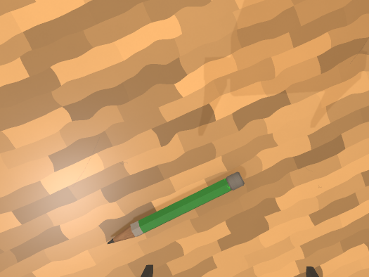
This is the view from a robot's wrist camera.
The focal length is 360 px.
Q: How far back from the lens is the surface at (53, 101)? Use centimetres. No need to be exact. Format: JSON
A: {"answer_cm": 22}
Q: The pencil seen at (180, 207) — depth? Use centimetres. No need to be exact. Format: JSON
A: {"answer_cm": 23}
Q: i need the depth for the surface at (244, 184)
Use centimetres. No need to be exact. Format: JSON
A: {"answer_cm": 23}
